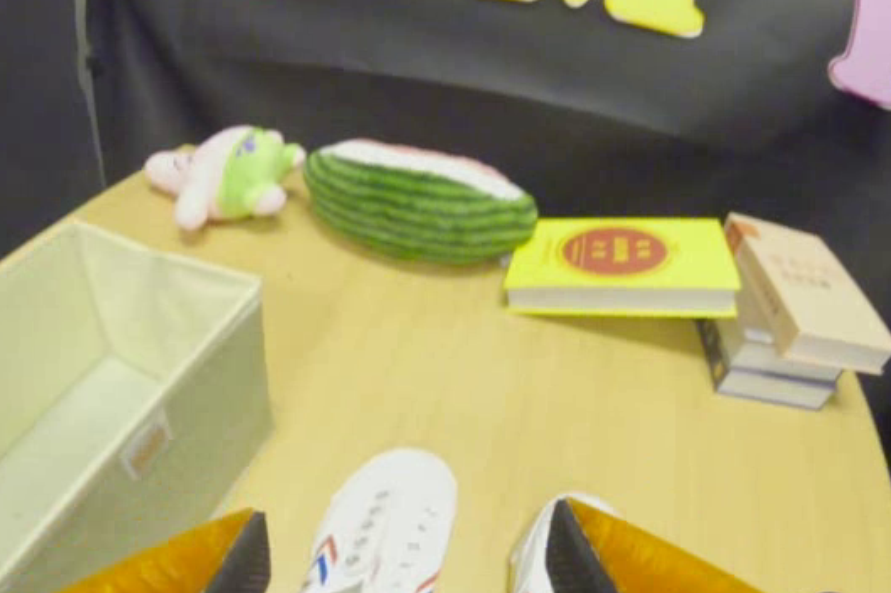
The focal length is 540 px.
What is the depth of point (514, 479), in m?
0.438
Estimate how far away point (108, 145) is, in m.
1.011
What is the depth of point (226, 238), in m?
0.737
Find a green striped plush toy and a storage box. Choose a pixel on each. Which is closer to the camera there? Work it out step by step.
Green striped plush toy: at (425, 204), depth ≈ 60.5 cm
Storage box: at (51, 428), depth ≈ 39.5 cm
Depths: 39.5 < 60.5
Closer to the camera: storage box
